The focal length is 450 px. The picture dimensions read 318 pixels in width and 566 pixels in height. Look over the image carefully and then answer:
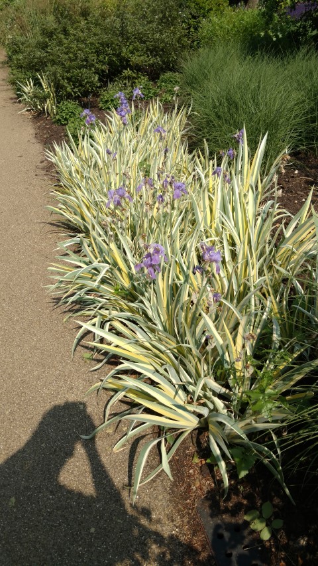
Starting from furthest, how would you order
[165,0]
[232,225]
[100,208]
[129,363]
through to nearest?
[165,0] → [100,208] → [232,225] → [129,363]

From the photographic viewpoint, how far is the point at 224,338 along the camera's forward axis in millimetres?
2229

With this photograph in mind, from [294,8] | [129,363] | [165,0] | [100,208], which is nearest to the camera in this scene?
[129,363]

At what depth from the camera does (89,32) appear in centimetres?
714

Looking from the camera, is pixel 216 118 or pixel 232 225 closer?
pixel 232 225

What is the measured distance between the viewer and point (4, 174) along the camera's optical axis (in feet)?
16.8

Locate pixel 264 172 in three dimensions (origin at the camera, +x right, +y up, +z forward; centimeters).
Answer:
(92, 97, 397)

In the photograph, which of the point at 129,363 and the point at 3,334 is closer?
the point at 129,363

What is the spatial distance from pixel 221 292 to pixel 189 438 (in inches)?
30.8

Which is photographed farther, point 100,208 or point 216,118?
point 216,118

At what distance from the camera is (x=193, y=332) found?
89.0 inches

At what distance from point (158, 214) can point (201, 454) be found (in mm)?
1510

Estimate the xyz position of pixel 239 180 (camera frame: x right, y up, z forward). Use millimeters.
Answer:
(547, 693, 3090)

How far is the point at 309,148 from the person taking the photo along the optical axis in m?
4.47

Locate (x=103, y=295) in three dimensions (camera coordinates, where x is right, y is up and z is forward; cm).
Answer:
(-35, -8, 288)

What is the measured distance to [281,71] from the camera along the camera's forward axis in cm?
487

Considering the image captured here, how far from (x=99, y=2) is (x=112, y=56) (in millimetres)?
4070

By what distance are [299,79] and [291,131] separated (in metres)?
0.88

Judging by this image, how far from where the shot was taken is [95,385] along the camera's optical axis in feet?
7.75

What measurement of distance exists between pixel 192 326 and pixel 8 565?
1.25 m

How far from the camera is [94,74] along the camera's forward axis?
6.55 meters

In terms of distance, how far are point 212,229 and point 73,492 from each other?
164cm

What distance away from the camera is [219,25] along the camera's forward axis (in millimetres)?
7758
